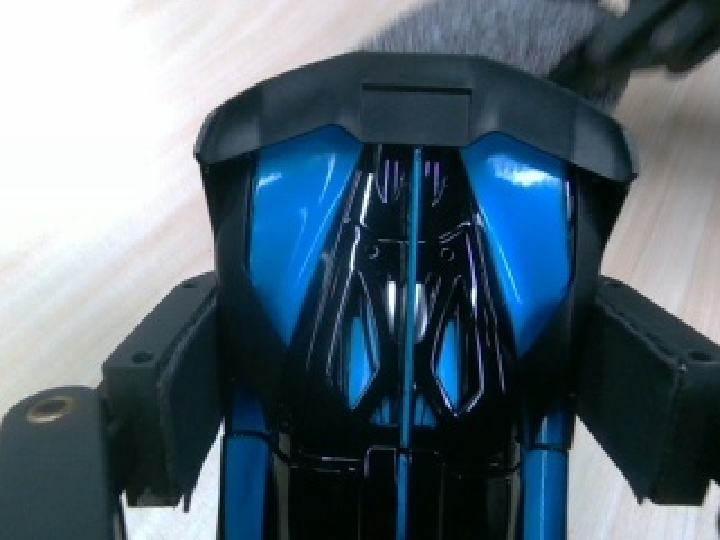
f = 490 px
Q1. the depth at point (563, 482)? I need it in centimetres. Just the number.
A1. 7.7

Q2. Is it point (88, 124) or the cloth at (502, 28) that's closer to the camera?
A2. cloth at (502, 28)

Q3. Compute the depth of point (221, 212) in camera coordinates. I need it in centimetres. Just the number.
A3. 8.1

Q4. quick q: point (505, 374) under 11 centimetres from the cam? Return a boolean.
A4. True

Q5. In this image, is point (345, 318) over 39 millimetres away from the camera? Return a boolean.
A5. True

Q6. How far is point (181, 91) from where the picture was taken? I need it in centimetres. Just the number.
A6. 23.0

